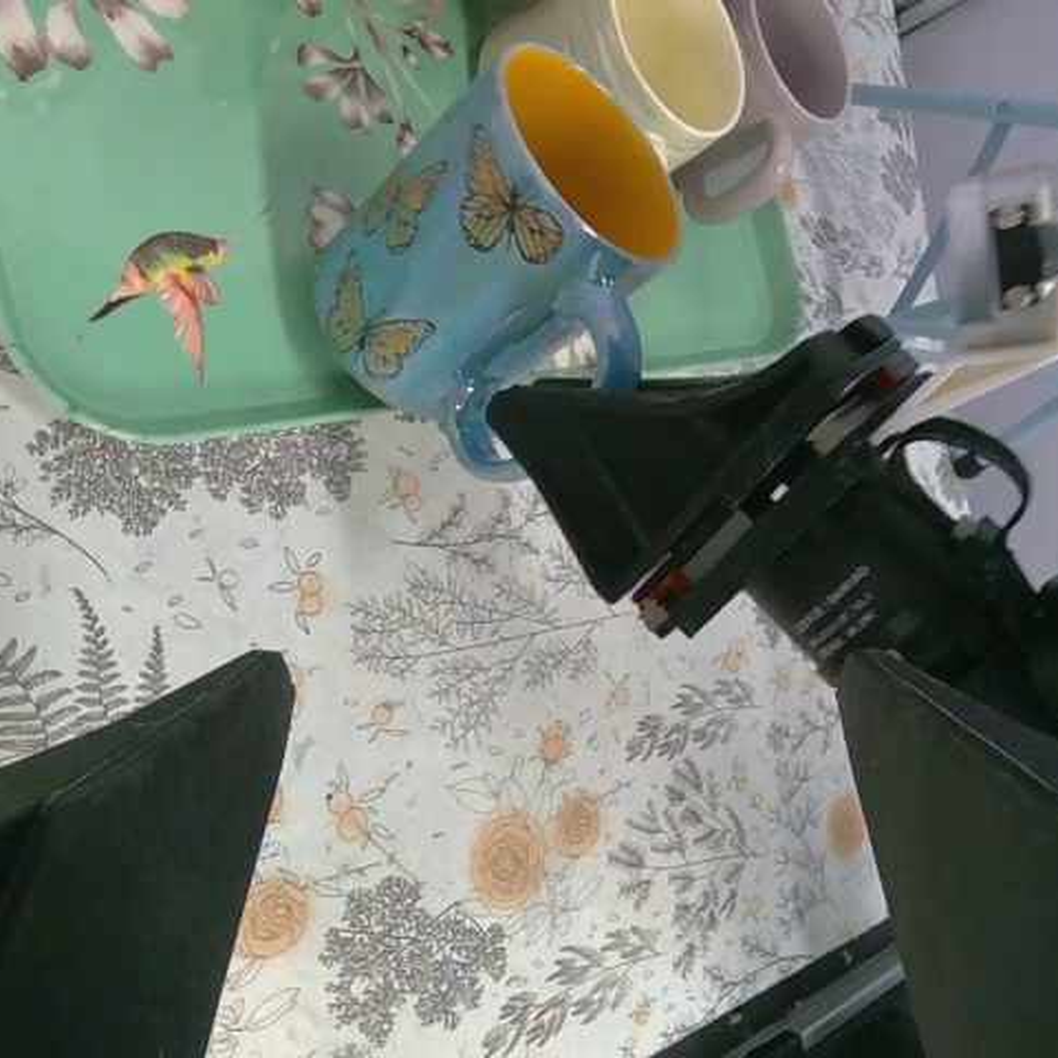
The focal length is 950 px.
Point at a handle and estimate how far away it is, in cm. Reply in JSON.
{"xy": [589, 303], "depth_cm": 29.5}
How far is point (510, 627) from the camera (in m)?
0.420
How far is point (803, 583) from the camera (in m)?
0.260
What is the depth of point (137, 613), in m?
0.313
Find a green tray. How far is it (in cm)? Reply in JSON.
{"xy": [109, 153], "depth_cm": 32.2}
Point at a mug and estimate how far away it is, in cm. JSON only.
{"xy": [519, 225], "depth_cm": 29.0}
